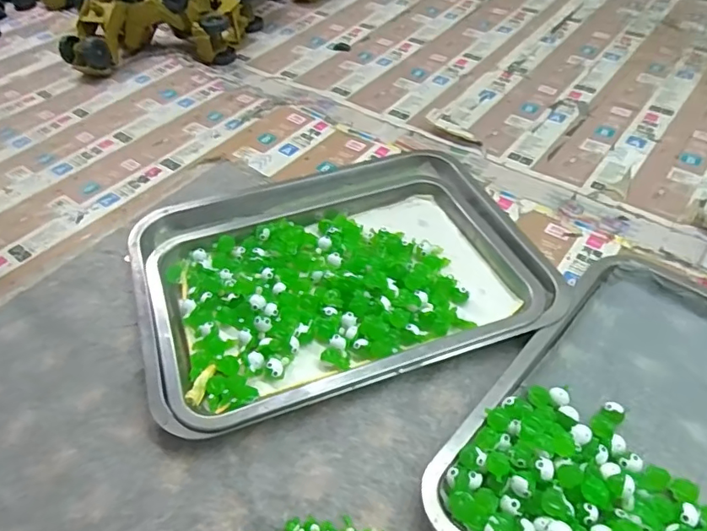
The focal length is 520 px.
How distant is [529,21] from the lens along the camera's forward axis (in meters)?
0.85

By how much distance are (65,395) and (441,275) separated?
32.4cm

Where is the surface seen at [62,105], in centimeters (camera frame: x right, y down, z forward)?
(-40.1, -22.1, 70.8)

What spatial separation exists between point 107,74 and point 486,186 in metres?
0.56

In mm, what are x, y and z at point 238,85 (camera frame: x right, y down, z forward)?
(-163, -253, 735)

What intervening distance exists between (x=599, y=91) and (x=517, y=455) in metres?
0.55

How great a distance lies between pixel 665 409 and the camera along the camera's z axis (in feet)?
1.27

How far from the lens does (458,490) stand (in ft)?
1.05

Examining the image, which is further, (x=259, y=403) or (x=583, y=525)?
(x=259, y=403)

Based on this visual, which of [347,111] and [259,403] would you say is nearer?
[259,403]

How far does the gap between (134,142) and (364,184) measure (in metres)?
0.31

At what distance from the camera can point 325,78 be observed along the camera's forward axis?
2.437ft

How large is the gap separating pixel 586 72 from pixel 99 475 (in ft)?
2.47

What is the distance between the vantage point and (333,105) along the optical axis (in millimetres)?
693

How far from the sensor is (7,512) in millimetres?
329

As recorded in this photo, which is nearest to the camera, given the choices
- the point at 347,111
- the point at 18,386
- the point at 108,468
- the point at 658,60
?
the point at 108,468

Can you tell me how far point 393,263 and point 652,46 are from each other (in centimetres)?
59.8

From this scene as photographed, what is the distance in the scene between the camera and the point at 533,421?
35.4 centimetres

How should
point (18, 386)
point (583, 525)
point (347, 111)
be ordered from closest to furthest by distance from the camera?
1. point (583, 525)
2. point (18, 386)
3. point (347, 111)

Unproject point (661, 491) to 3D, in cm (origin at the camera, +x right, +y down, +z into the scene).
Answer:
(19.7, 14.5, 33.4)

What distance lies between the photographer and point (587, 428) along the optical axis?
36.2 centimetres

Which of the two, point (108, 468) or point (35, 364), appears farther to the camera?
point (35, 364)

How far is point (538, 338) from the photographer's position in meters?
0.41
